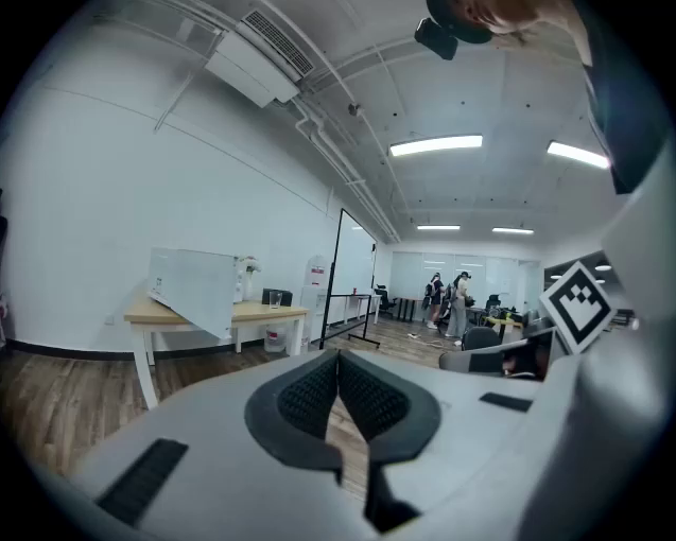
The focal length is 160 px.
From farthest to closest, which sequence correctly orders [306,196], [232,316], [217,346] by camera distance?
[306,196] → [217,346] → [232,316]

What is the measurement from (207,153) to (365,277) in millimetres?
2437

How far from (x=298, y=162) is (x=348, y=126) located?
1.159 meters

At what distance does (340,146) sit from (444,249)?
441.2 centimetres

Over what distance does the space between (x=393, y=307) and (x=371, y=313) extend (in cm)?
81.2

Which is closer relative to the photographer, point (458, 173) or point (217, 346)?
point (217, 346)

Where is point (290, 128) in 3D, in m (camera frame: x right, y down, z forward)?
(-0.735, -2.213, 1.952)

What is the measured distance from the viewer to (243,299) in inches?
39.08

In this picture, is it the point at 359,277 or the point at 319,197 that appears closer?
the point at 359,277

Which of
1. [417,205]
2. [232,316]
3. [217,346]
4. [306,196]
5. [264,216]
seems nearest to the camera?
[232,316]

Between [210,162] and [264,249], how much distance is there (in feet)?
3.788

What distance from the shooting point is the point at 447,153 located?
7.790 feet

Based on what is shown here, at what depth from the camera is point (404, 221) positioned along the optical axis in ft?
17.556

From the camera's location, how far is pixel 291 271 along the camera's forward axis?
2259 millimetres

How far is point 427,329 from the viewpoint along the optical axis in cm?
381.1

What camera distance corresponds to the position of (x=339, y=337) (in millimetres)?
2689

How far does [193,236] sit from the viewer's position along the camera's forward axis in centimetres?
116.7

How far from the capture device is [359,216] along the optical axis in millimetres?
3996

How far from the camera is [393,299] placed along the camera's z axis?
5102 mm

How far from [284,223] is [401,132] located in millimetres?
2452

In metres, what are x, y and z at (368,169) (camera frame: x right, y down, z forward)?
(0.750, -2.452, 3.461)

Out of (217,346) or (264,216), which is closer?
(217,346)

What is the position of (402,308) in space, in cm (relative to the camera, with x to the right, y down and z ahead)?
(211.1, 123.1, 495.6)
